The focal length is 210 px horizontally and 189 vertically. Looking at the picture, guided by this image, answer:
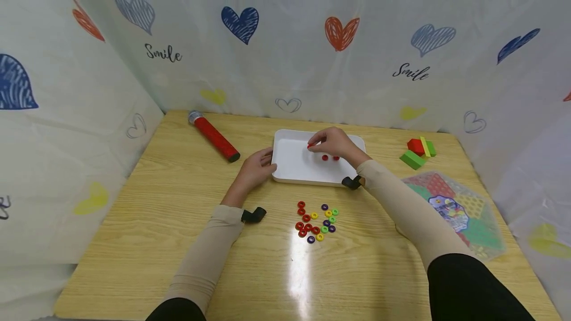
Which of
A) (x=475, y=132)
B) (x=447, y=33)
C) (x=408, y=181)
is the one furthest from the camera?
(x=475, y=132)

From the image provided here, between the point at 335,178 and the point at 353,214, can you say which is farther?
the point at 335,178

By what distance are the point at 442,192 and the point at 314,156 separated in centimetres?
36.9

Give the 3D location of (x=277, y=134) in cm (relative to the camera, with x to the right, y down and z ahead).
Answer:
(-3.2, -9.0, 64.9)

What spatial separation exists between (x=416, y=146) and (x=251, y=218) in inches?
22.15

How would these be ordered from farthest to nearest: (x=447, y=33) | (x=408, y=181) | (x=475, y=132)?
1. (x=475, y=132)
2. (x=408, y=181)
3. (x=447, y=33)

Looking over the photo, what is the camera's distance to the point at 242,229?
47.8 centimetres

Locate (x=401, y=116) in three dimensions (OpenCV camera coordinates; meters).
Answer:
(0.374, -0.163, 0.680)

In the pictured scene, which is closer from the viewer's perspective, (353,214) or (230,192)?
(230,192)

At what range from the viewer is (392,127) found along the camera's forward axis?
28.89 inches

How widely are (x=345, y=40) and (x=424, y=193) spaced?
0.48 meters

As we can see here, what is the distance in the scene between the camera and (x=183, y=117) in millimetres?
666

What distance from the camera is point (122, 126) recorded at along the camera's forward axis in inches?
19.59

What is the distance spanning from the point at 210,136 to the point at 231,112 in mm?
147

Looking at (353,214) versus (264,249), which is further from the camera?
(353,214)

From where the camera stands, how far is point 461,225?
1.705 feet

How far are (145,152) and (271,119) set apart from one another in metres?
0.39

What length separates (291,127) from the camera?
0.70 meters

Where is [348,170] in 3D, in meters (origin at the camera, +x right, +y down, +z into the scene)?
(0.182, 0.031, 0.617)

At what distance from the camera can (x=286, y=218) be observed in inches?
19.78

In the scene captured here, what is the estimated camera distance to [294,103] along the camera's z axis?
63.5 cm

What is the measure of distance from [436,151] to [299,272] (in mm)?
600

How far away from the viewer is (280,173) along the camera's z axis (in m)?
0.57
